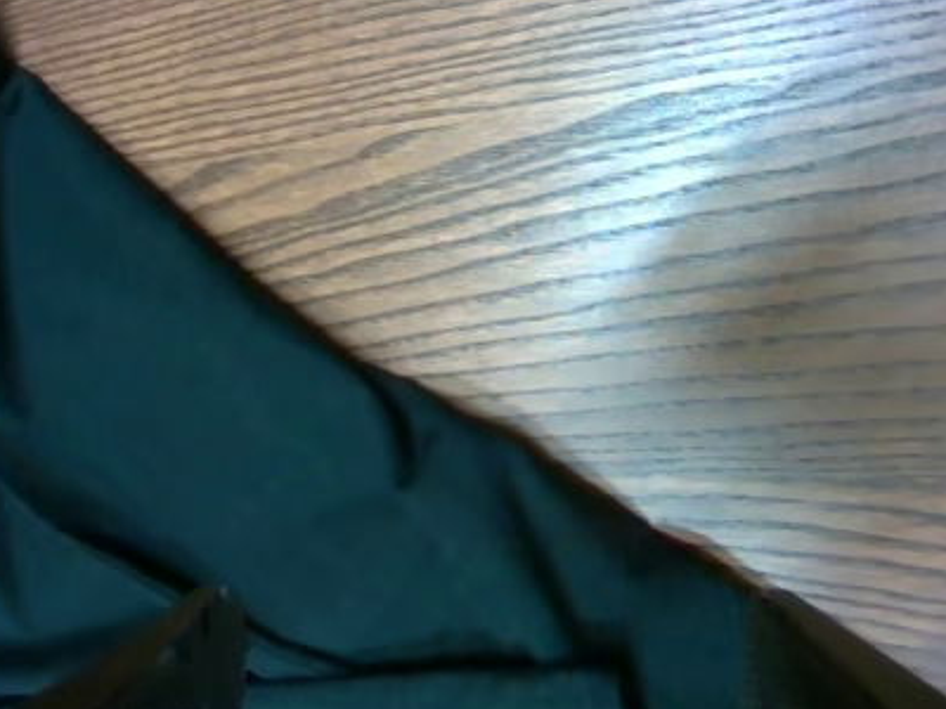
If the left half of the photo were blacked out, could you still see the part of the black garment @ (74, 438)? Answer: No
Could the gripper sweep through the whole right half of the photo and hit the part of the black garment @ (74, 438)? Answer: No
